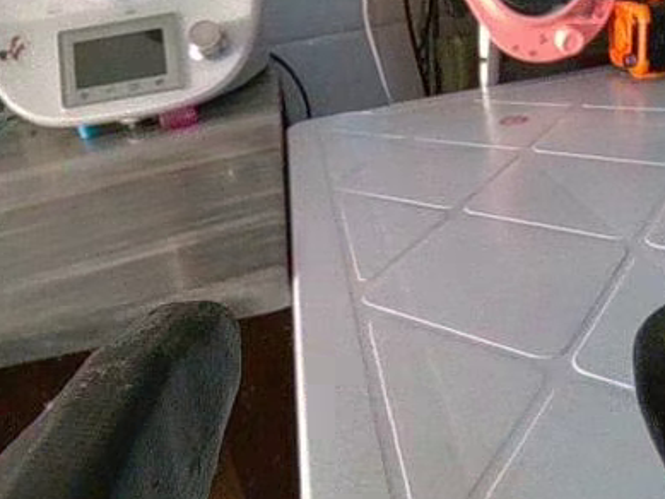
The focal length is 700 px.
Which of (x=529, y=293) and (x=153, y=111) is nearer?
(x=529, y=293)

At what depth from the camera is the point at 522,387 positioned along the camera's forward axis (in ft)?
0.801

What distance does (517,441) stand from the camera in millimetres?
218

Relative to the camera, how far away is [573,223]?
365mm

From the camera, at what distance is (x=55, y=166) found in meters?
0.667

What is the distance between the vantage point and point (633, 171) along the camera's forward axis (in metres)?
0.415

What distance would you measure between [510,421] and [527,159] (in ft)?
0.921

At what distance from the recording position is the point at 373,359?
0.281 m

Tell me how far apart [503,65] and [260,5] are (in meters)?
0.255

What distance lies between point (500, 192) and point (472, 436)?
0.230 metres

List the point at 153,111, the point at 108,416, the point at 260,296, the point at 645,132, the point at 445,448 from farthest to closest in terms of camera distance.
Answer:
the point at 153,111, the point at 645,132, the point at 260,296, the point at 445,448, the point at 108,416

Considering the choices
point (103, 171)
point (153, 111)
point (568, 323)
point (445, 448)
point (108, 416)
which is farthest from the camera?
point (153, 111)

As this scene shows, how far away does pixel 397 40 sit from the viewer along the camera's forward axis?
0.967 m

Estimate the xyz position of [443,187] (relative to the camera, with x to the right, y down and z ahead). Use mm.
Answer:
(73, -40, 454)

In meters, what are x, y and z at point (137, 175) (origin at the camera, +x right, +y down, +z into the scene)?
(-0.159, -0.060, 0.591)

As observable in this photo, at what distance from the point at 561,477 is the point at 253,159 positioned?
422 mm

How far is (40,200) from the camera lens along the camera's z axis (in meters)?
0.573

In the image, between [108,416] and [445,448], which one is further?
[445,448]

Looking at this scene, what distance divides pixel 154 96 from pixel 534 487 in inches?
23.90

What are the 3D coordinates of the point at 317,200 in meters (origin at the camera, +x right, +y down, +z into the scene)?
(-0.010, -0.032, 0.476)

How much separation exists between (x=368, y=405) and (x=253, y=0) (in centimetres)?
58.1

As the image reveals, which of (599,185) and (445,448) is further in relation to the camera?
(599,185)

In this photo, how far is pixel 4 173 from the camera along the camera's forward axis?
671mm
